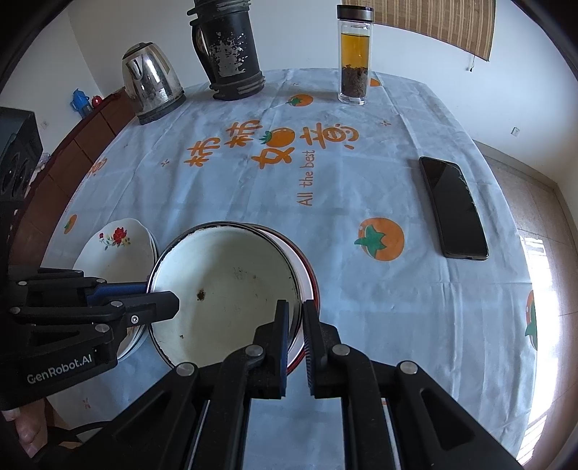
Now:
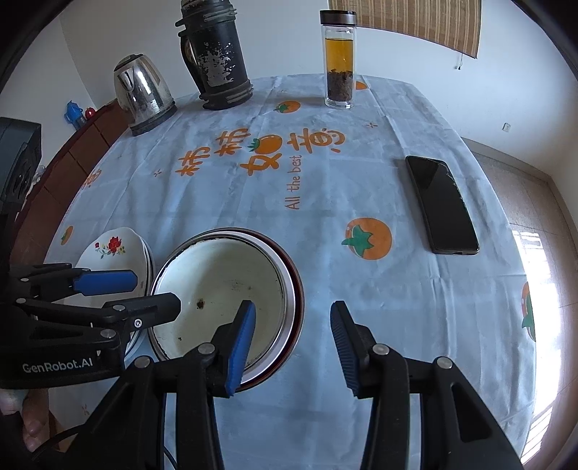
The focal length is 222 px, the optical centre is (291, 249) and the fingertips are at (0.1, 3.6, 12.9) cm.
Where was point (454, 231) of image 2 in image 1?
[465, 236]
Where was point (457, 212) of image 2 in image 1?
[468, 216]
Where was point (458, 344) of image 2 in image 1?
[464, 349]
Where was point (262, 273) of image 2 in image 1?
[270, 264]
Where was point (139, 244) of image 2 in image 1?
[146, 236]
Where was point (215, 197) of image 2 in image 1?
[224, 190]
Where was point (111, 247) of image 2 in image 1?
[116, 238]
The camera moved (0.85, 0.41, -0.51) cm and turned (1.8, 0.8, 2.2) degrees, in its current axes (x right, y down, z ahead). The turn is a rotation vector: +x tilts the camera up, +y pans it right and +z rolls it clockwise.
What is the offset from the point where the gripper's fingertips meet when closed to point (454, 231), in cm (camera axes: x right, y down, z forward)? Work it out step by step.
Same point in image 1: (465, 236)
Lens distortion: too large to triangulate
Estimated depth ≈ 21.5 cm
Right of the camera ≈ 19.8 cm
Down from the camera ≈ -2.1 cm
From the fingertips = (right, down, depth) - fingertips = (19.8, -2.1, 21.5) - (0.1, 3.6, 12.9) = (19.7, -5.7, 8.6) cm
Would the fingertips close on that exact spot? no
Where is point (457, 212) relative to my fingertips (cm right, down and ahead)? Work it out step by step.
Same point in image 1: (468, 216)
Lens distortion: too large to triangulate
Estimated depth ≈ 22.7 cm
Right of the camera ≈ 21.5 cm
Down from the camera ≈ -4.8 cm
From the fingertips = (right, down, depth) - fingertips = (21.5, -4.8, 22.7) - (0.1, 3.6, 12.9) = (21.4, -8.4, 9.8) cm
Would the fingertips close on that exact spot? no
